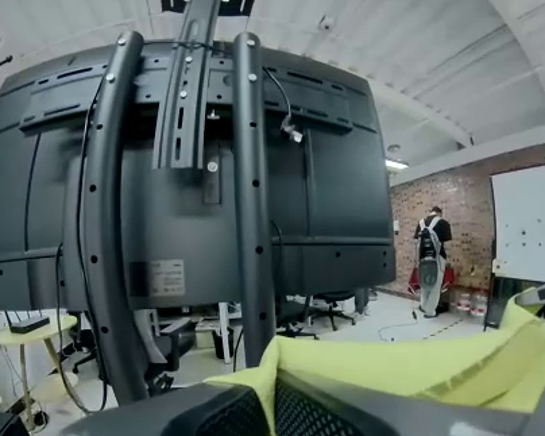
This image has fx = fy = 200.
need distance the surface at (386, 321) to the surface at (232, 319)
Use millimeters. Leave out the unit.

2173

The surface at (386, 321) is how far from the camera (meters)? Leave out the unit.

2.377

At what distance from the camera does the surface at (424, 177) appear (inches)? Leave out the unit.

135.2

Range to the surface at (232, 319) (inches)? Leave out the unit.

101.7

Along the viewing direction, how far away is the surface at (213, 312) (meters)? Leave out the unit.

2.454

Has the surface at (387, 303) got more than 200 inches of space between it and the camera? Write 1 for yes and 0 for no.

0

